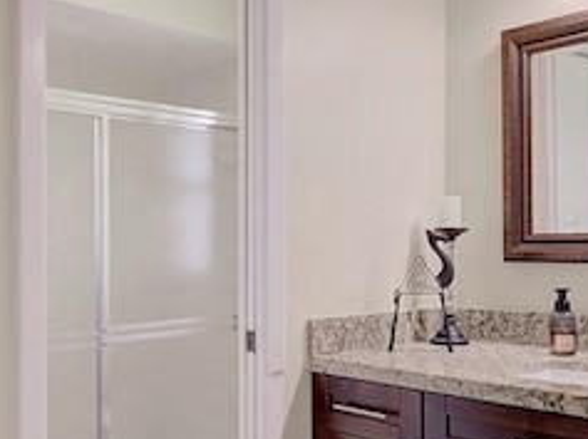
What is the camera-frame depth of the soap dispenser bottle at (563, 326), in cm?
213.8
